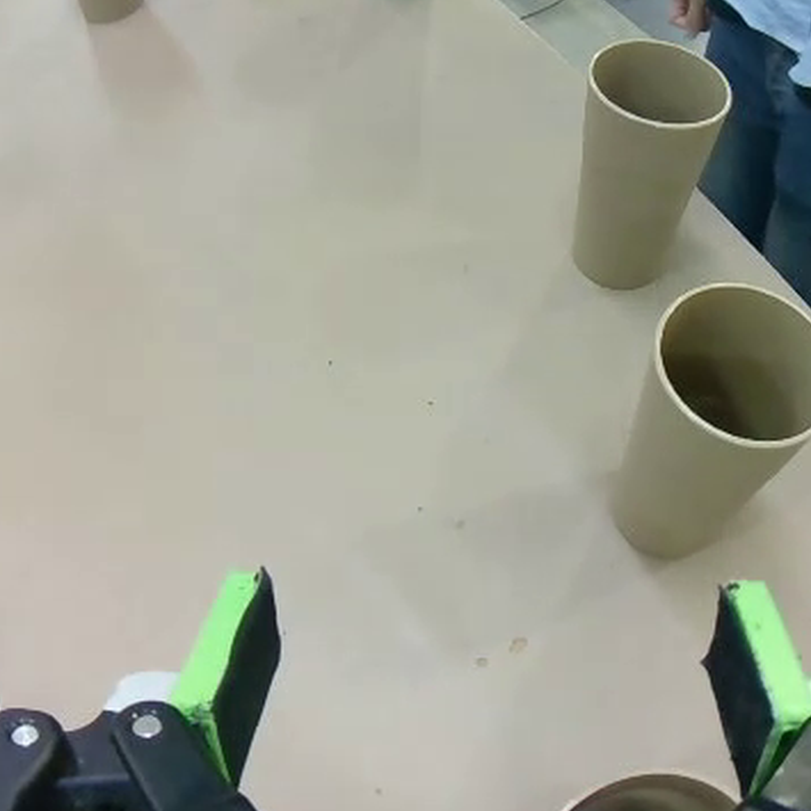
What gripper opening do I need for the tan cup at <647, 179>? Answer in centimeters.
7.3 centimeters
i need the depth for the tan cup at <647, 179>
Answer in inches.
18.5 inches
